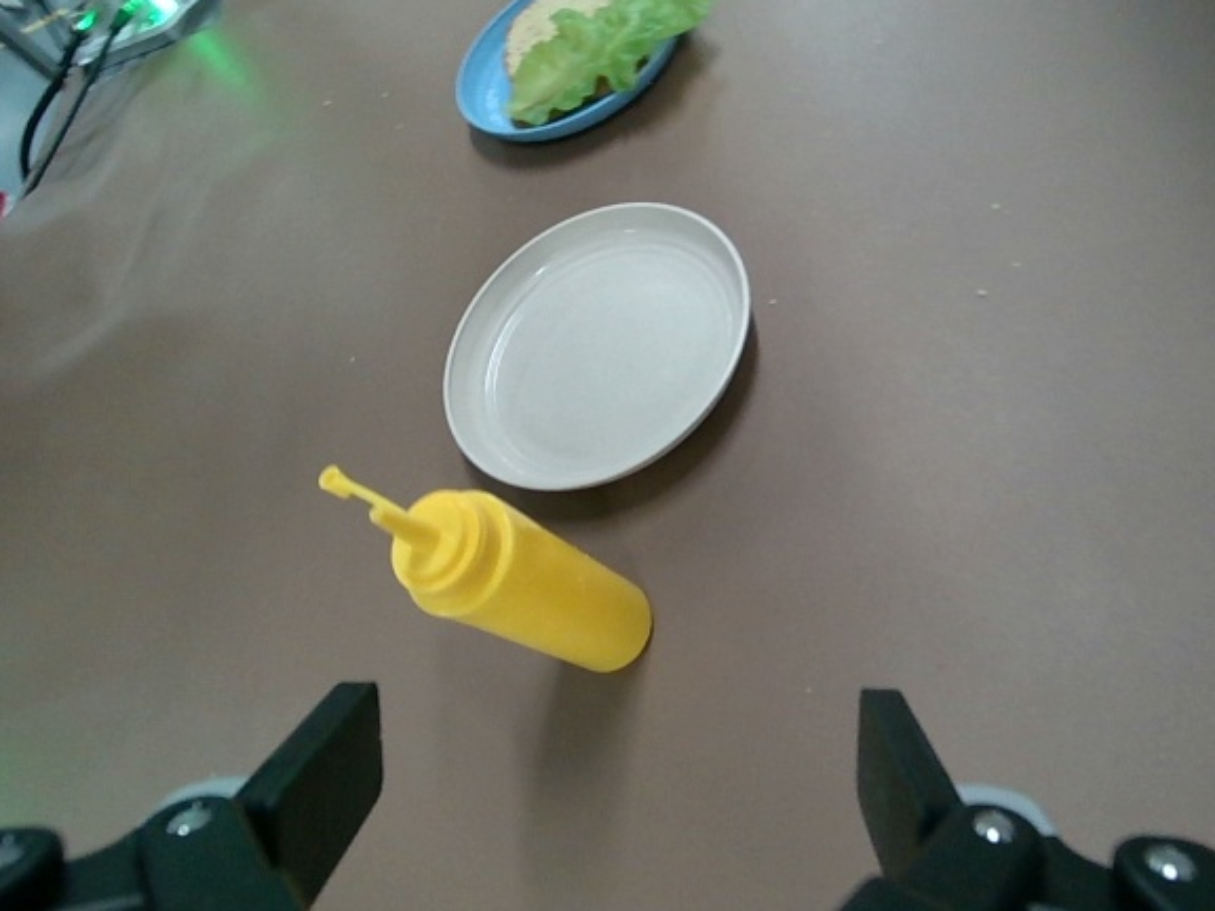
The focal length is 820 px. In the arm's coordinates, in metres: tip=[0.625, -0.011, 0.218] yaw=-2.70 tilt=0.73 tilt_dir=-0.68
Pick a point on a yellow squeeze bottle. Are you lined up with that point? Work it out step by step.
Yellow squeeze bottle: at (471, 557)
Going straight down, the gripper lands at: (842, 791)
Error right in the image ≈ -0.094 m
Error up in the image ≈ 0.068 m
Image right, in the arm's axes = (cos(yaw), sin(yaw)) = (cos(-2.70), sin(-2.70)) = (-0.904, -0.427)
Image up, in the arm's axes = (-sin(yaw), cos(yaw)) = (0.427, -0.904)
Move = error right · image right + error up · image up = -0.094 · (-0.904, -0.427) + 0.068 · (0.427, -0.904) = (0.114, -0.021) m
New position = tip + move = (0.625, -0.011) + (0.114, -0.021) = (0.739, -0.032) m
Distance to move = √(0.114² + (-0.021)²) = 0.116 m
Lined up (within 0.02 m)? 0.116 ≥ 0.02, so no
